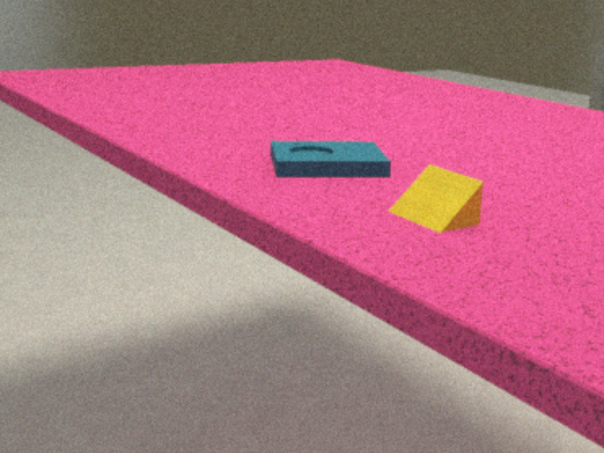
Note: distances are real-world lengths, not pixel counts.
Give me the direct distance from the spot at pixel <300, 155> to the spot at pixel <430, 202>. 187 mm
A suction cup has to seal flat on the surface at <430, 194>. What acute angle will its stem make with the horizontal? 51°
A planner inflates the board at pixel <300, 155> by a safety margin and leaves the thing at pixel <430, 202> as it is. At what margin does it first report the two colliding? 96 mm
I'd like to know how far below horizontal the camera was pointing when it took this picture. 18°
